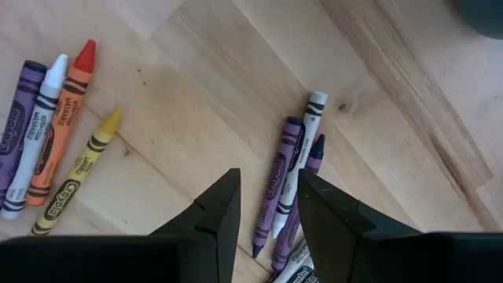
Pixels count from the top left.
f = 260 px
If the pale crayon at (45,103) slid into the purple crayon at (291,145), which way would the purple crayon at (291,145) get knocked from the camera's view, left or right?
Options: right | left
right
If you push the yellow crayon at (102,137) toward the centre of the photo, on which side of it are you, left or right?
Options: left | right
left
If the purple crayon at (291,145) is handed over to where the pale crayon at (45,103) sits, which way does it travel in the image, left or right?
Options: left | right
left
